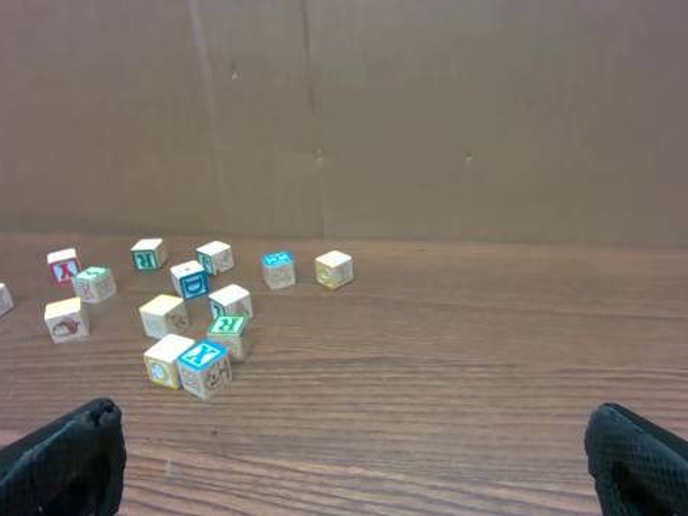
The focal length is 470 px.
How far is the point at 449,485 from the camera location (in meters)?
0.29

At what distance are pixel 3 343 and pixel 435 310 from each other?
1.408ft

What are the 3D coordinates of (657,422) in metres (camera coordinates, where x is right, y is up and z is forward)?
(0.226, -0.118, 0.322)

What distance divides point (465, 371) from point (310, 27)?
0.42m

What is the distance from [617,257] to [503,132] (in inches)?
8.15

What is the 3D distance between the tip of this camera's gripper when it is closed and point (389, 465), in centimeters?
23.6

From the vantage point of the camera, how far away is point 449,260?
0.57 m

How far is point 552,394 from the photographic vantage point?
354 mm

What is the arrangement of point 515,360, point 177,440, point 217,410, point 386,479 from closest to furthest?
point 386,479, point 177,440, point 217,410, point 515,360

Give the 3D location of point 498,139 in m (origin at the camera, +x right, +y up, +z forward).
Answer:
(0.187, 0.143, 0.554)

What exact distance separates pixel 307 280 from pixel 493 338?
225 mm

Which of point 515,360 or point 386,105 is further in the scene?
point 386,105

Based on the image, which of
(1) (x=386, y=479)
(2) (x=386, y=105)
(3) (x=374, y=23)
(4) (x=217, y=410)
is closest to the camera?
(1) (x=386, y=479)

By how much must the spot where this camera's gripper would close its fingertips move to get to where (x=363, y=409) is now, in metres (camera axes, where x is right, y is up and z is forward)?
(0.011, -0.080, 0.259)

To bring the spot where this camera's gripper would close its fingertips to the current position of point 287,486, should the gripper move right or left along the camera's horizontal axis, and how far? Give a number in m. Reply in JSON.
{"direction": "left", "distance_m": 0.040}

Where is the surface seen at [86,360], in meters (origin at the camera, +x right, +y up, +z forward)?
(-0.234, -0.094, 0.434)

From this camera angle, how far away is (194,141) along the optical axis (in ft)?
2.09

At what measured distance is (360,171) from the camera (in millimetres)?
607

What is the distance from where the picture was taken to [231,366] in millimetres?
412

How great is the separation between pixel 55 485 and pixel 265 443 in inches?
10.71

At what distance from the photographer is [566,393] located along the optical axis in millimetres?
354

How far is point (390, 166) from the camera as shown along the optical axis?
23.44 inches

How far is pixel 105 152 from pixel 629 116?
2.263 feet

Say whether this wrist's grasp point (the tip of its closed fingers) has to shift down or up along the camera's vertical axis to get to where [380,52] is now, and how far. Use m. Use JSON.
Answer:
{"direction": "up", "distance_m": 0.275}

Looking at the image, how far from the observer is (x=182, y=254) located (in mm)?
644

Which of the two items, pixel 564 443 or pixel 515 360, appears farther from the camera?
pixel 515 360

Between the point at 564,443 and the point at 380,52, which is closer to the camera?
the point at 564,443
